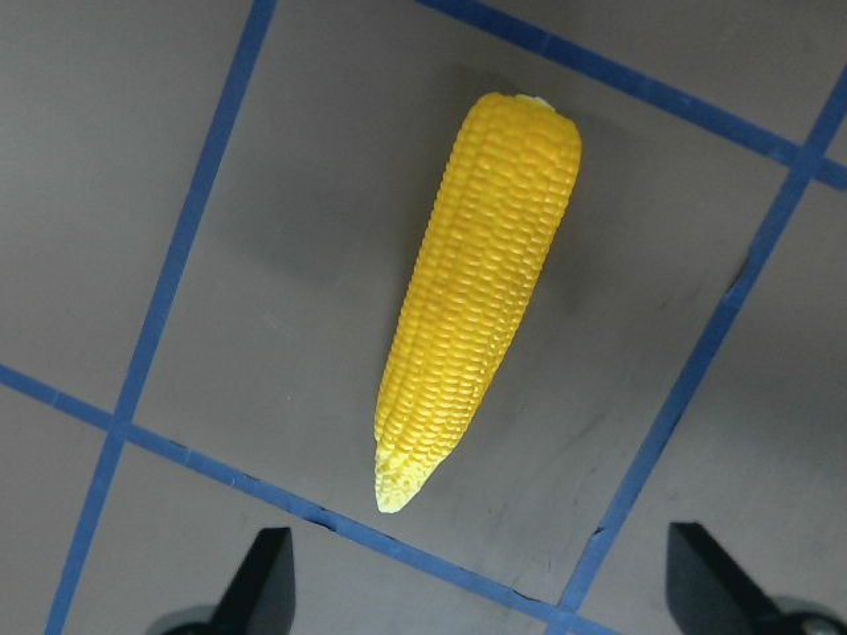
To bring the tool in line with the corn located at (510, 175), nudge it right.
The approach depth from the fingertips to the corn located at (510, 175) is about 7.1 cm.
